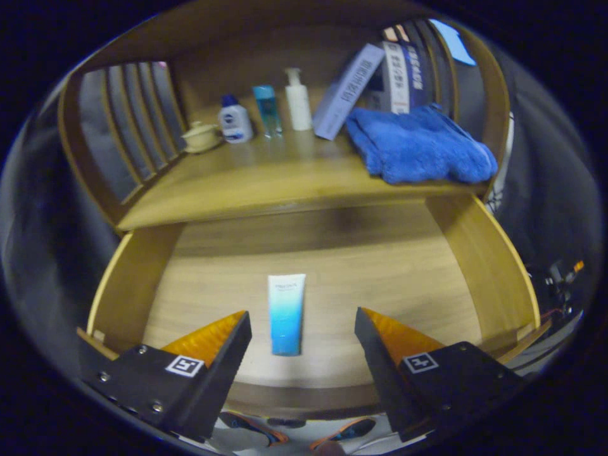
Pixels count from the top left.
Q1. The slim teal bottle at pixel x=266, y=111 and the leaning pale lilac box at pixel x=346, y=92: distance? Round it.
A1. Somewhere around 18 cm.

Q2. what is distance of the folded blue towel at pixel x=420, y=145 to the camera
Round it.
A2. Close to 18 cm.

Q3. Estimate depth: the leaning pale lilac box at pixel x=346, y=92. Round it.
A3. Depth: 26 cm.

Q4. Report the depth value at the slim teal bottle at pixel x=266, y=111. Round it.
A4. The depth is 36 cm.

Q5. Can you tell me whether the white pump bottle at pixel x=297, y=101 or the white-to-blue cosmetic tube at pixel x=285, y=313 is closer to the camera?
A5. That would be the white-to-blue cosmetic tube.

Q6. From where the camera stands, is the spot at x=284, y=105 or the blue cap at pixel x=230, y=101 closer?
A6. The blue cap at pixel x=230, y=101, I think.

Q7. Can you tell if the spot at x=315, y=154 is closer to the camera than the cream lidded cup at pixel x=202, y=135? (yes/no)
A7. Yes

Q8. Checking: how far is the spot at x=282, y=152 from my camera right now? Round it.
A8. 33 cm from the camera.

